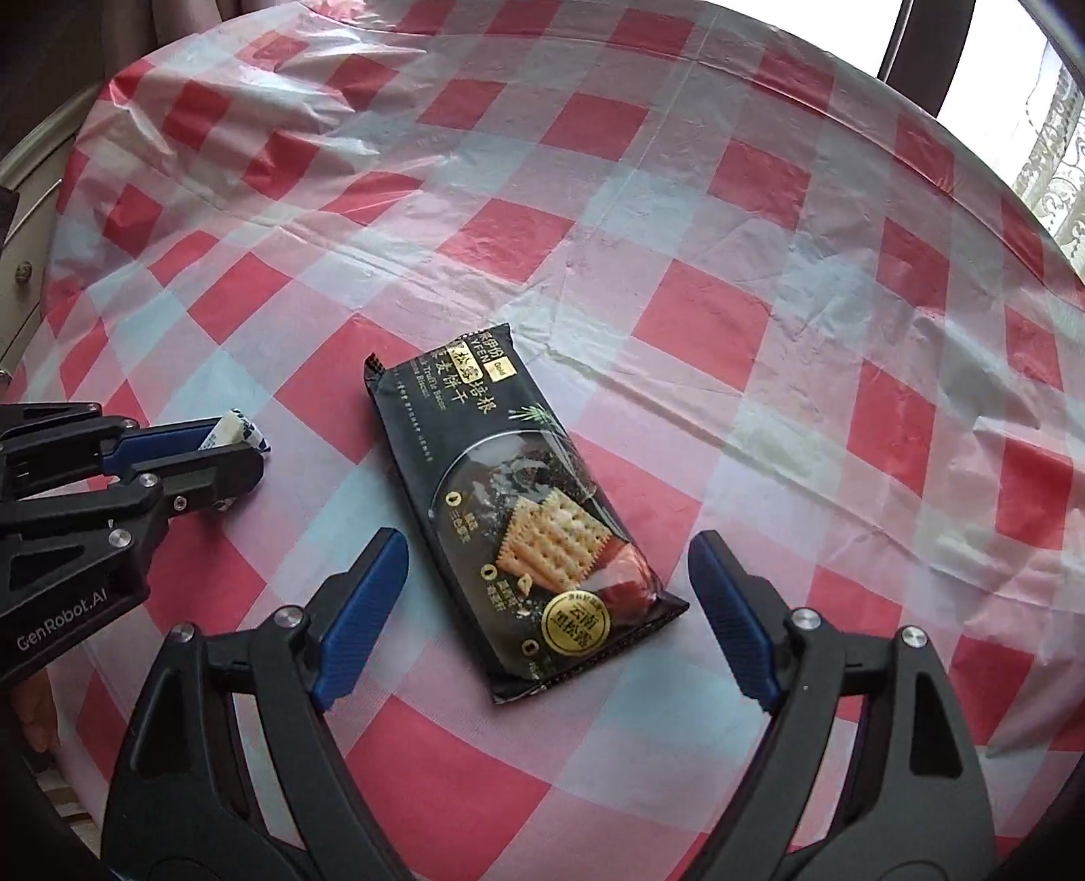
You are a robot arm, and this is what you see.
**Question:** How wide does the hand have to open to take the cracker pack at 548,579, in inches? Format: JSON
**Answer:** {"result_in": 2.1}

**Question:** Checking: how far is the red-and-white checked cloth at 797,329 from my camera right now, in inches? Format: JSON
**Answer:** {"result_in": 6.9}

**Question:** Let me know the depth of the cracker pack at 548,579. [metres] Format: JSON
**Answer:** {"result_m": 0.110}

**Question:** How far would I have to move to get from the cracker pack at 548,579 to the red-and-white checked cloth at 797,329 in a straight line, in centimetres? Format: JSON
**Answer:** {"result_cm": 16.4}

